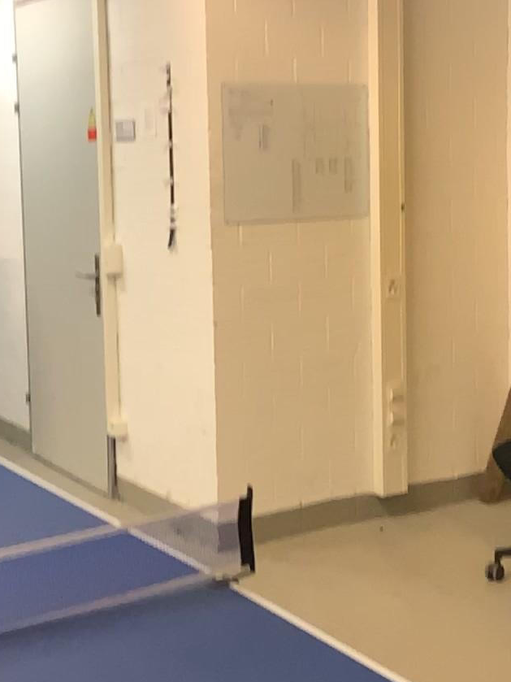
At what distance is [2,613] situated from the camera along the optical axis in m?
2.21

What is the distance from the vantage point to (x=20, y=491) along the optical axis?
10.6 feet

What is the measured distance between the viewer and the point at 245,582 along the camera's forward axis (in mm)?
4807

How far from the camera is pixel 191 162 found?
4.93 metres
